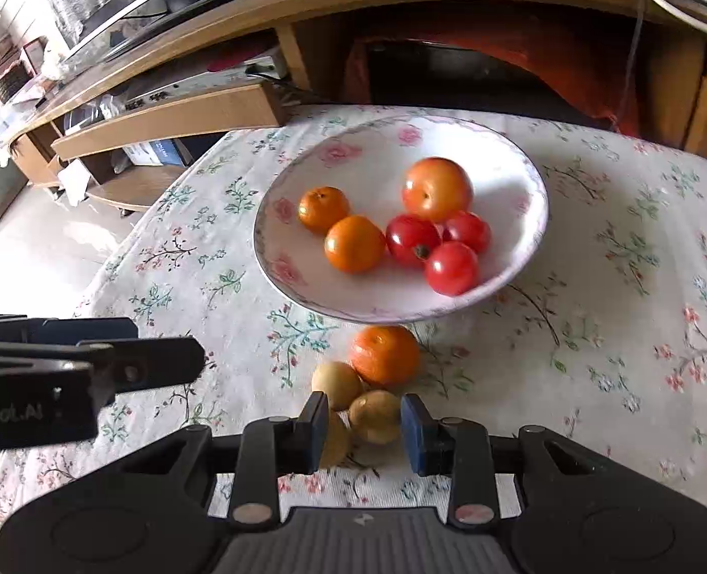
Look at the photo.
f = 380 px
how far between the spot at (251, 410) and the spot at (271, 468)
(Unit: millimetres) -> approximately 142 millimetres
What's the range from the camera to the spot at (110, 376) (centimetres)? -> approximately 9.7 centimetres
